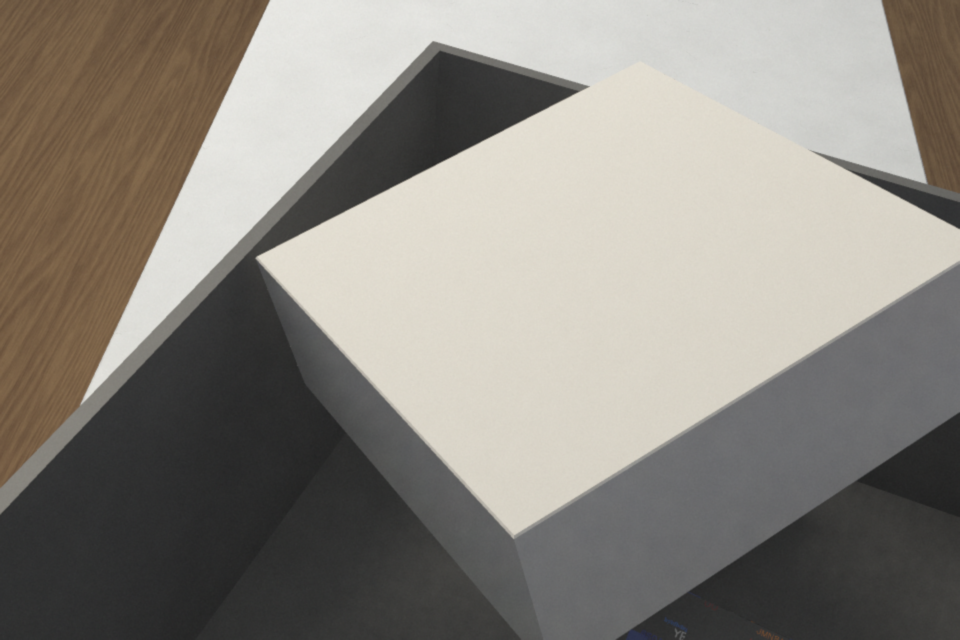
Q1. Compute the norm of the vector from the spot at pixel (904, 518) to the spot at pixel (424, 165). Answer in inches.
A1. 14.4 inches

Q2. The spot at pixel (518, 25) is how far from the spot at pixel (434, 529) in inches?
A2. 30.7 inches

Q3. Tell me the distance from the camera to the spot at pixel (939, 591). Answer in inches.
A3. 31.2 inches

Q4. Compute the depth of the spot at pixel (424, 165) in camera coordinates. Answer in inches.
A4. 32.6 inches

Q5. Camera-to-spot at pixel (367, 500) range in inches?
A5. 31.9 inches

